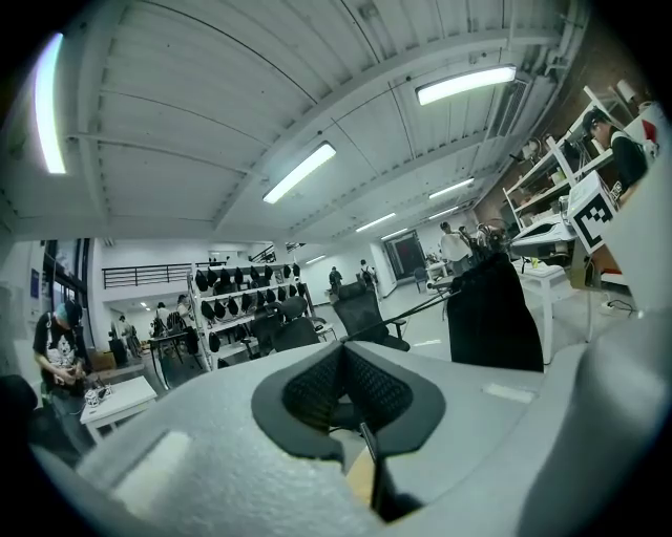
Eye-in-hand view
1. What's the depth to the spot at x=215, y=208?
about 2.176m
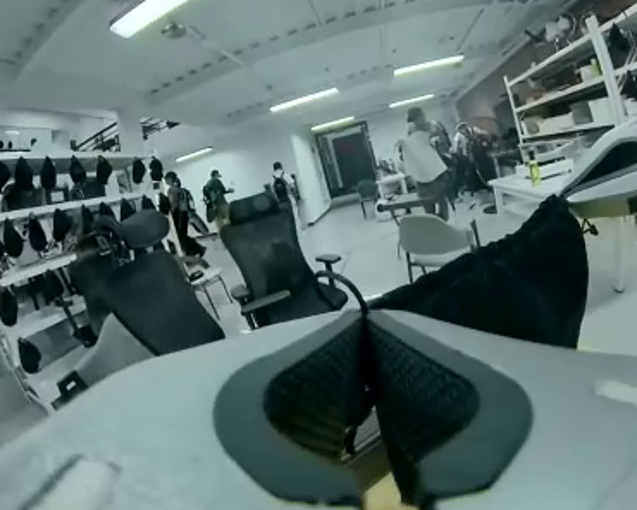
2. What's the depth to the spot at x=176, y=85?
about 2.798m
